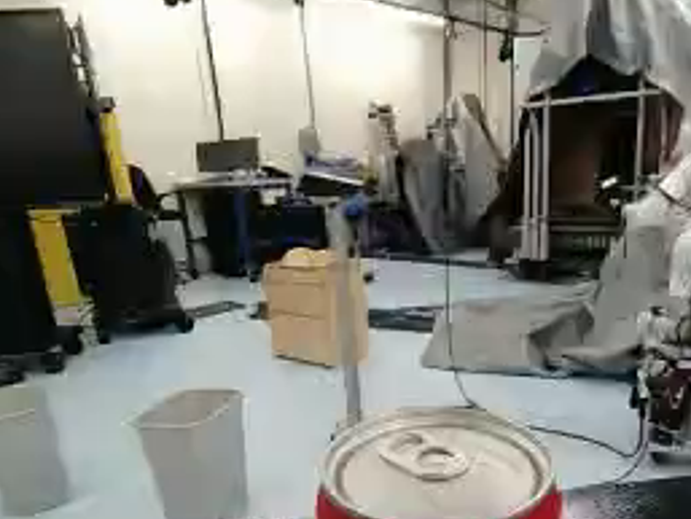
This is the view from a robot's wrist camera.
Looking through the camera, the wooden box at (310, 310) is about 3.7 meters away.
How much farther the surface at (267, 211) is than the surface at (159, 447) from the camera: 5.2 meters.
In the depth comparison of the surface at (512, 52) and the surface at (122, 324), the closer one is the surface at (122, 324).
Measured from the camera, the surface at (159, 157) is 7.2 meters away.
